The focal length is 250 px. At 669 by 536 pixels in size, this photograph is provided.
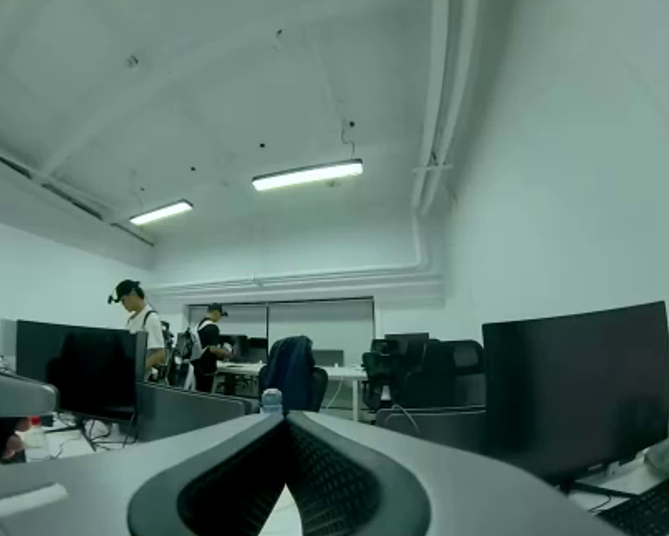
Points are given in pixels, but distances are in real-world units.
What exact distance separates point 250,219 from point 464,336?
3.62m

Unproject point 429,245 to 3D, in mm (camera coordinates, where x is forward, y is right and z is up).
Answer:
(3506, 1339, 321)

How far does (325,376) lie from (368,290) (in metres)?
2.41

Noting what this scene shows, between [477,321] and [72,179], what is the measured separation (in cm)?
570.6

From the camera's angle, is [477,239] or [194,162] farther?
[194,162]

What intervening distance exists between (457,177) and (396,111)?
977mm

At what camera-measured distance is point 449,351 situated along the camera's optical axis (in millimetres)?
1273

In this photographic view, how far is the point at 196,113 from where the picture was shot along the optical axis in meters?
2.19

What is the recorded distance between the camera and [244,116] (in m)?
2.37

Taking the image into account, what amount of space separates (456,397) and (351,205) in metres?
3.10

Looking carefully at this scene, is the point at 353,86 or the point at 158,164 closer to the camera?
the point at 353,86

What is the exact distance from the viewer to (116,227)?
365.6cm

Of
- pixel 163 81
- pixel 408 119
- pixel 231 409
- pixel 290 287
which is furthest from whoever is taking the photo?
pixel 290 287

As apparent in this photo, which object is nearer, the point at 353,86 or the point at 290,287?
the point at 353,86

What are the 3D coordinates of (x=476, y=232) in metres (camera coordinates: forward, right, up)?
(2.384, 1.399, 0.361)

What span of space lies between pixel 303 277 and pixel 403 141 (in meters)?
2.06

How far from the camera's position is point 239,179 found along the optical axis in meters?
3.23

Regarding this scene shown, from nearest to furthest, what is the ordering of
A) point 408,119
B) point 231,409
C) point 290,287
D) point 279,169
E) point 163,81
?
1. point 231,409
2. point 163,81
3. point 408,119
4. point 279,169
5. point 290,287

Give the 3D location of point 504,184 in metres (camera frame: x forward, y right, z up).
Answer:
(1.748, 1.297, 0.639)

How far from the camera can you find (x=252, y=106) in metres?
2.28

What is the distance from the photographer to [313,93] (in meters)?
2.23

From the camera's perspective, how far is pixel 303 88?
7.093 feet

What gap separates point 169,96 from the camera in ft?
6.29
